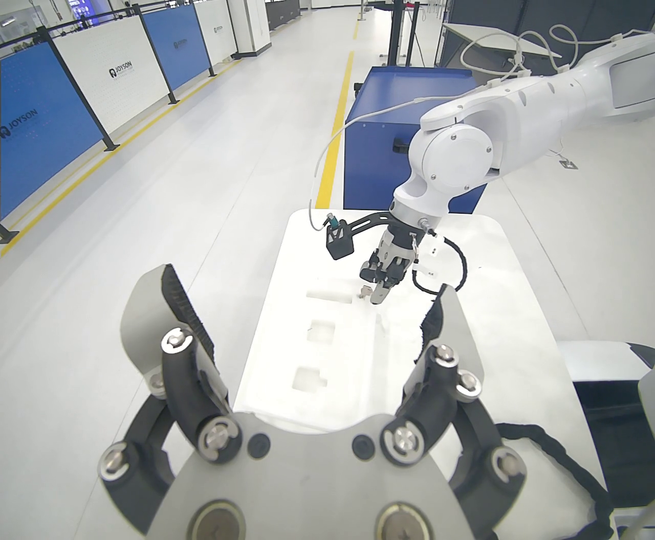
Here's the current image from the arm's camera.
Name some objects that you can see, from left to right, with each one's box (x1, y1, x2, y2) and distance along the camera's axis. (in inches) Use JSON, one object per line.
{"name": "white barrier panel", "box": [54, 16, 168, 133], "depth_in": 98.0}
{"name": "blue barrier panel", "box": [143, 6, 210, 89], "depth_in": 129.1}
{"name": "white barrier panel", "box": [195, 0, 237, 65], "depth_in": 162.5}
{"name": "white table", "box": [234, 210, 603, 540], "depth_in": 17.2}
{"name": "white table", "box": [443, 23, 561, 58], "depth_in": 67.5}

